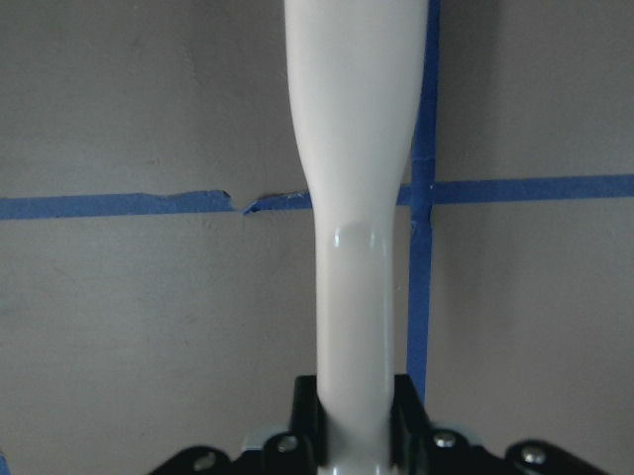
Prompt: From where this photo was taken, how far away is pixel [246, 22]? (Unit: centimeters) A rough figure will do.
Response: 18 cm

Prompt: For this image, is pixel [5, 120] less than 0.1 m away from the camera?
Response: nope

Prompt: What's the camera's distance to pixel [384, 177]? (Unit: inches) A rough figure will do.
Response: 6 in

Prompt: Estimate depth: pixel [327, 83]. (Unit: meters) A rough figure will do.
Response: 0.14 m

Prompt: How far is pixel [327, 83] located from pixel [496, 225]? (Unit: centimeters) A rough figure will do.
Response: 11 cm

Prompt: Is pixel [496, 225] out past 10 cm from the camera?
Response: yep

